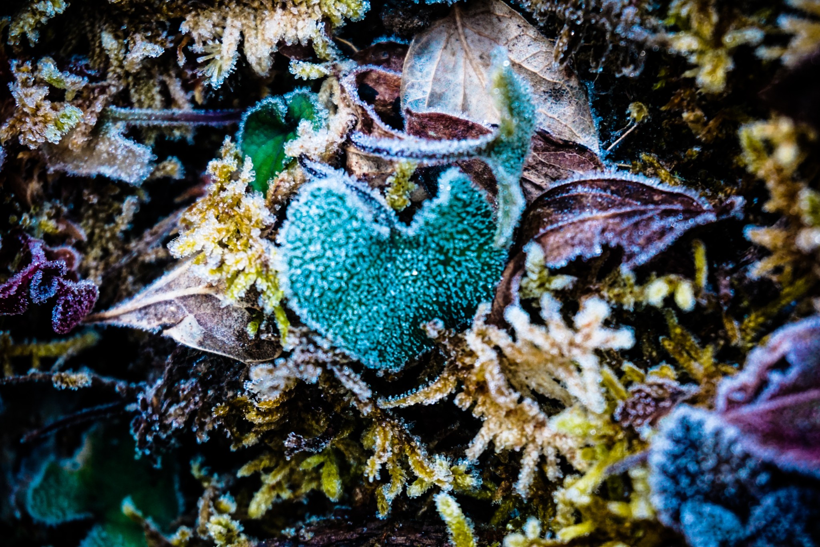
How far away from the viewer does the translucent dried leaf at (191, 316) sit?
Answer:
0.079 m
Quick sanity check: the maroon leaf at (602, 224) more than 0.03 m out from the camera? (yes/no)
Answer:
yes
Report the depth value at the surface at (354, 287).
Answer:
0.070 m
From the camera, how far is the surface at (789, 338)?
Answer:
0.057 m
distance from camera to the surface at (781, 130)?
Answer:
0.057 m
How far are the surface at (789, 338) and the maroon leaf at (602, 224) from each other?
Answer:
0.020 m
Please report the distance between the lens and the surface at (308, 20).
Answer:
0.079 m
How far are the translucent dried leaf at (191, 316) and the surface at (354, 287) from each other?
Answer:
0.023 m
